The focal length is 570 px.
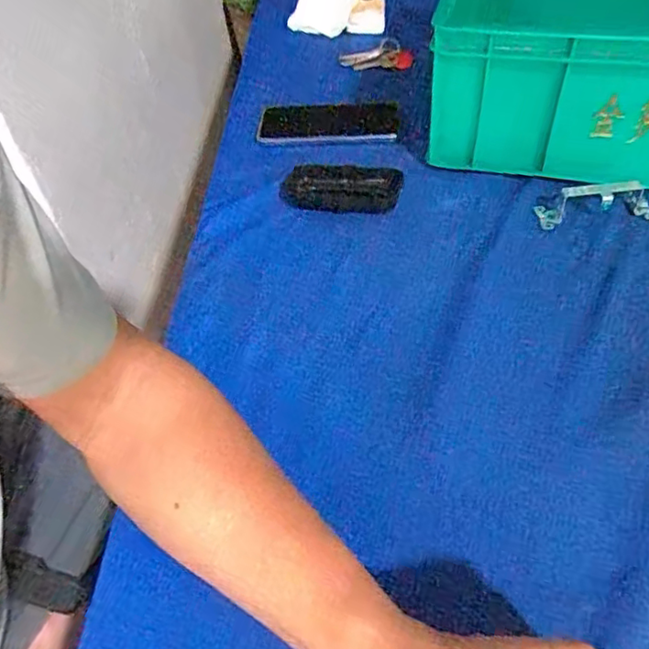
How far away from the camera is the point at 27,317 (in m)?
0.281

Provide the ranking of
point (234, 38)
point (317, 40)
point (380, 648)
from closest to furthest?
point (380, 648) < point (317, 40) < point (234, 38)

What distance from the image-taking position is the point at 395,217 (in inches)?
21.92

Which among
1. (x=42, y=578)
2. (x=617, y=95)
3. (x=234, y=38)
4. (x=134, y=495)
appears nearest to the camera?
(x=134, y=495)

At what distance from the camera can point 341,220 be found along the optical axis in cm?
57.0

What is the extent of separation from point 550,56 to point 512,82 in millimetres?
54

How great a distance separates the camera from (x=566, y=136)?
1.801 feet

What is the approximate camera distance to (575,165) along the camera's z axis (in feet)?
1.894

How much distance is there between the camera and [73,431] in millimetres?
352

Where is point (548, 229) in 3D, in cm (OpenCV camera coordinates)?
(20.9, -8.9, 53.3)

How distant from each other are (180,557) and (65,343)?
13.6 cm

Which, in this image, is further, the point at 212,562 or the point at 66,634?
the point at 66,634

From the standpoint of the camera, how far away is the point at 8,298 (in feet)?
0.897

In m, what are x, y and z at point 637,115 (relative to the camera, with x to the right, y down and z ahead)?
(0.279, -0.186, 0.505)

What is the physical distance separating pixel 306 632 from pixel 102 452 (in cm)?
15.7

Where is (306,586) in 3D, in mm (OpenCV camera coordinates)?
(-9, 127, 282)

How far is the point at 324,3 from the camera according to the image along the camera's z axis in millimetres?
845

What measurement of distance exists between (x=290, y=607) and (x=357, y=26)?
81.1 centimetres

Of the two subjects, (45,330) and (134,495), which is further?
(134,495)

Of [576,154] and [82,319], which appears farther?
[576,154]

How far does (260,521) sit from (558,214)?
39.8cm

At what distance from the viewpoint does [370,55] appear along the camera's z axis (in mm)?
761

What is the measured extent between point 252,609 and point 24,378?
16.9 centimetres
